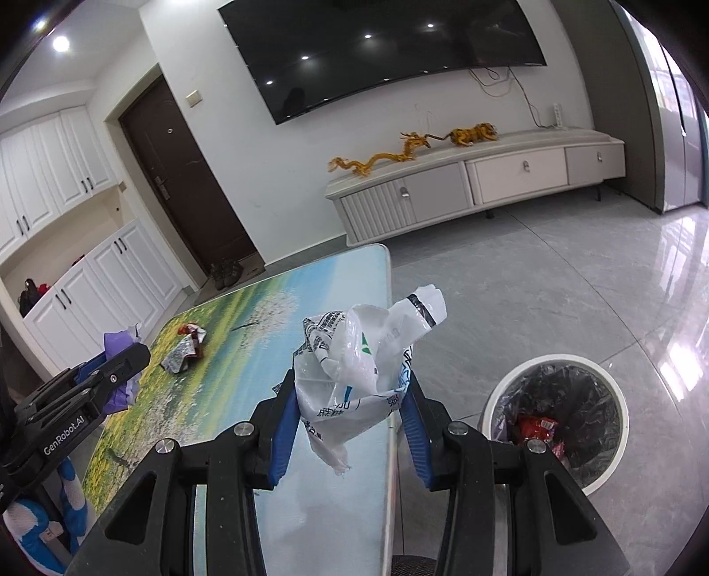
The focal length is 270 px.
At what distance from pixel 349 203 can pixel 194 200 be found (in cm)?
165.4

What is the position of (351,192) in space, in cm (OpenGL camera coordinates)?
(0.6, 50.3, -109.7)

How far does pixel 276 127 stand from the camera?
1.15 metres

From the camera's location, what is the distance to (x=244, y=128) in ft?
3.75

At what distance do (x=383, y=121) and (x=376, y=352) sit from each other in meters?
1.41

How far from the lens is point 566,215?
1022mm

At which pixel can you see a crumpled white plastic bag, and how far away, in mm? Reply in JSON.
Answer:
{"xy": [363, 355], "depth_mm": 108}

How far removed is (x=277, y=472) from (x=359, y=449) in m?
0.14

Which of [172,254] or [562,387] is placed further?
[172,254]

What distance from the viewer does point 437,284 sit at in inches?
40.70

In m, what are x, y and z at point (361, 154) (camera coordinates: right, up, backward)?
(0.060, 0.799, -1.251)

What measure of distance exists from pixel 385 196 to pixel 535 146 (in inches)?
31.91

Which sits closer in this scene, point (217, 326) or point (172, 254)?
point (217, 326)

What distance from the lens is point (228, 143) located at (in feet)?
3.91

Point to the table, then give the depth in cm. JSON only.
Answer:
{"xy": [247, 355], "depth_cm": 34.2}

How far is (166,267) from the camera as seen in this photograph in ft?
6.84

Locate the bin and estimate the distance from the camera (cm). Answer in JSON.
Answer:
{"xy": [558, 368], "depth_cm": 33.8}

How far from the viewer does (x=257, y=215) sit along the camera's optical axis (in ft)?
4.87

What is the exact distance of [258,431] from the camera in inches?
2.97

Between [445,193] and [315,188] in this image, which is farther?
[315,188]
